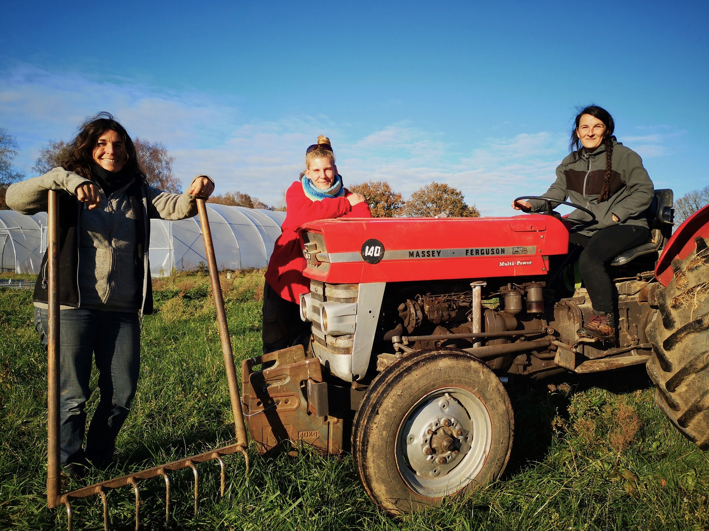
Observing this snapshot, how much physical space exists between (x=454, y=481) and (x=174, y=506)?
1548 millimetres

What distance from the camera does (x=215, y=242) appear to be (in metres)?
18.1

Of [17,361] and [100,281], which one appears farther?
[17,361]

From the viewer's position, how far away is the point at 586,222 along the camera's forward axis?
11.7 feet

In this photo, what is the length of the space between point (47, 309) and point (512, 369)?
306 cm

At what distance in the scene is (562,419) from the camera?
3.50 m

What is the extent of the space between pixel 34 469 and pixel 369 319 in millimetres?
2244

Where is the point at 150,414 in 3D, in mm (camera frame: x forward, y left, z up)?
(3777, 1663, -1214)

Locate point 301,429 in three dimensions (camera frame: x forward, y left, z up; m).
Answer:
(2.83, 0.32, -1.00)

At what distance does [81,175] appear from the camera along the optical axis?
2.75 m

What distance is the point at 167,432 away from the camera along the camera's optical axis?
11.2 ft

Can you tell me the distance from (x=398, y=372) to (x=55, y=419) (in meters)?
1.76

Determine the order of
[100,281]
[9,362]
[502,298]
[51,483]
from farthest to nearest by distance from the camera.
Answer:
[9,362], [502,298], [100,281], [51,483]

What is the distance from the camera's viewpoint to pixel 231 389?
2740mm

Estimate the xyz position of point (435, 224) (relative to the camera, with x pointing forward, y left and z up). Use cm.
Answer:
(291, -51, 26)

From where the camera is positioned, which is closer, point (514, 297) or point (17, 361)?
point (514, 297)

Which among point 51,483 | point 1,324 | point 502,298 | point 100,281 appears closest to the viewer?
point 51,483

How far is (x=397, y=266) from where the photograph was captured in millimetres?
2807

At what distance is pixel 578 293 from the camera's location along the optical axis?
3.59m

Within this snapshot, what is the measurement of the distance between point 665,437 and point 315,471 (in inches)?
102

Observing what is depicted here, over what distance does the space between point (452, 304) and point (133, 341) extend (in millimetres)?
2077

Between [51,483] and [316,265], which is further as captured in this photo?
[316,265]

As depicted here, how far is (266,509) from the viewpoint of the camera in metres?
2.41
